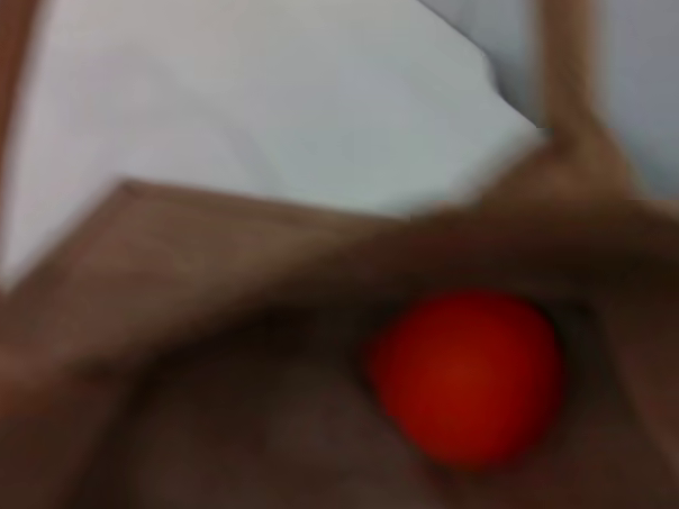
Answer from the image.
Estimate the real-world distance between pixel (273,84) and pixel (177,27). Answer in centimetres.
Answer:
11.1 centimeters
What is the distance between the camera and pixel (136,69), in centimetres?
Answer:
51.9 centimeters
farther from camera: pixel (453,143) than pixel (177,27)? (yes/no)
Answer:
no
